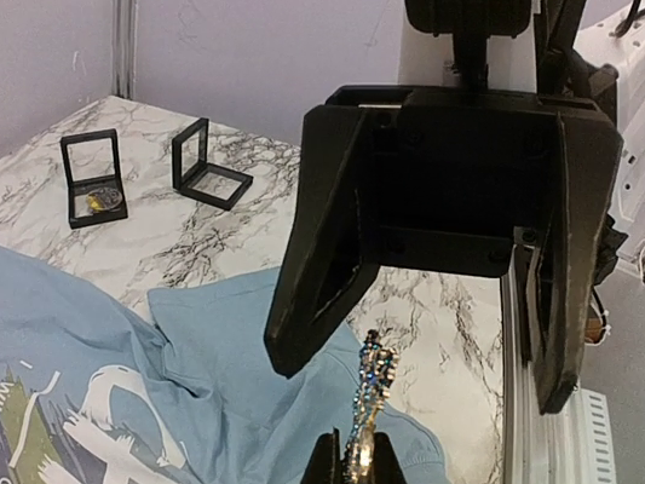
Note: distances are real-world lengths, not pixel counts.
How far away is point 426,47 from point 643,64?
7.39 inches

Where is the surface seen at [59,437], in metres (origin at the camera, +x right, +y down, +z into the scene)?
(-0.194, 0.141, 0.233)

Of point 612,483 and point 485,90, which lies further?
point 612,483

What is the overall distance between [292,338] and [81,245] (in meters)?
0.383

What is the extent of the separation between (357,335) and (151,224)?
0.826 feet

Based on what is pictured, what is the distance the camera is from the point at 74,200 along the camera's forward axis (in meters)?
0.417

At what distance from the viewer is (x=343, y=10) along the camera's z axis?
0.525 metres

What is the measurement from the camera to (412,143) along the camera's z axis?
0.127 metres

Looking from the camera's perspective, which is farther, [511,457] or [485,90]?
[511,457]

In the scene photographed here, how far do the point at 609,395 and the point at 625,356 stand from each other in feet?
0.267

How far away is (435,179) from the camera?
135mm

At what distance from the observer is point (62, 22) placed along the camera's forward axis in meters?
0.491

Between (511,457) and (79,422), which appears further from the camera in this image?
(511,457)

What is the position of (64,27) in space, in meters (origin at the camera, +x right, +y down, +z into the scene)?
(-0.416, -0.337, 0.500)

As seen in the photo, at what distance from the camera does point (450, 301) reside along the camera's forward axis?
0.423m

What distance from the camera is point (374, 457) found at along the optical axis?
77 mm

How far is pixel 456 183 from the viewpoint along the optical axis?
0.438 ft
